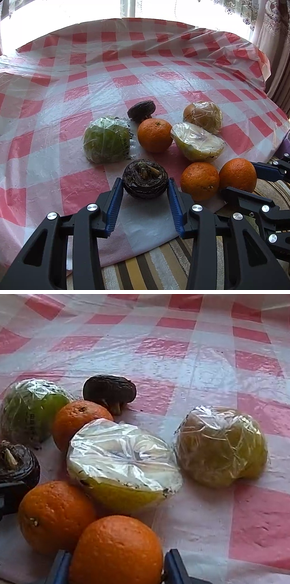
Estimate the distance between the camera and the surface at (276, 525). 15.0 cm.
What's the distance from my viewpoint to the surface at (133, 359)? 31.1 cm.
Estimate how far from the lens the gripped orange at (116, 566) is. 9.3 cm.
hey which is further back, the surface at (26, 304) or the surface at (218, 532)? The surface at (26, 304).
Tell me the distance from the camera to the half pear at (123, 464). 14.7 cm.
